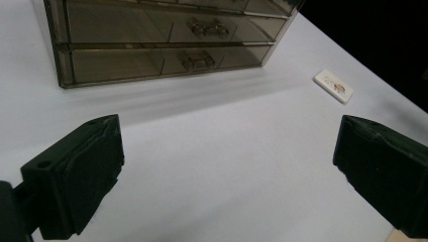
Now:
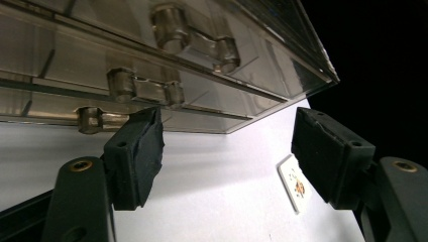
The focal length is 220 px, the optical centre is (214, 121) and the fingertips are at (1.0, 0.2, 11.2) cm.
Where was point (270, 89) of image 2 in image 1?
[270, 12]
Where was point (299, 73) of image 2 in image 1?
out of view
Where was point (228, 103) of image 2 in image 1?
[244, 35]
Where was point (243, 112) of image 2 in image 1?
[262, 40]
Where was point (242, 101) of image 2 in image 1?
[254, 30]
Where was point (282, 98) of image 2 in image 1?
[283, 17]
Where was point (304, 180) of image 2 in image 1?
[342, 82]
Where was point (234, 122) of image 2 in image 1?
[262, 52]
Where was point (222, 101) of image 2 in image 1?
[238, 34]
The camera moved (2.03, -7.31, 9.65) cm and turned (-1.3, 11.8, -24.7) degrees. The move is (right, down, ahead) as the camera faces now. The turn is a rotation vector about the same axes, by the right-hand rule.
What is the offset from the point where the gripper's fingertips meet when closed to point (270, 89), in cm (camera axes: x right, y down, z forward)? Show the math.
Same point in image 1: (270, 12)
Lens distortion: small
Without the rotation = (270, 12) rotated by (1.3, -11.8, 24.7) degrees = (265, 34)
Disparity in y = 34 - 89 = -55 px
Pixels from centre = 34 - 121 = -87 px
Depth = (focal length * move down - pixels from centre * move ahead) / disparity = (220 * (-7.31) - (-87) * 9.65) / (-55) = (-1608.2 - (-839.55)) / (-55) = -768.65 / (-55) = 14.0 cm
Right of the camera = (x - centre x) * depth / focal length = (270 - 214) * 14.0 / 220 = 3.6 cm
Down from the camera = (y - centre y) * depth / focal length = (89 - 121) * 14.0 / 220 = -2.0 cm
From the fingertips = (right, down, depth) - fingertips = (3.6, -2.0, 14.0) - (1.0, 0.2, 11.2) = (2.6, -2.2, 2.8) cm
Between the fingers? no
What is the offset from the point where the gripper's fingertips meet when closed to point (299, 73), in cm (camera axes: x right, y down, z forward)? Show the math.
Same point in image 1: out of view, so can't triangulate
Estimated depth ~ 12.6 cm
Right of the camera = (x - centre x) * depth / focal length = (299 - 214) * 12.6 / 220 = 4.9 cm
Down from the camera = (y - centre y) * depth / focal length = (73 - 121) * 12.6 / 220 = -2.7 cm
From the fingertips = (right, down, depth) - fingertips = (4.9, -2.7, 12.6) - (1.0, 0.2, 11.2) = (3.9, -2.9, 1.4) cm
Between the fingers? no
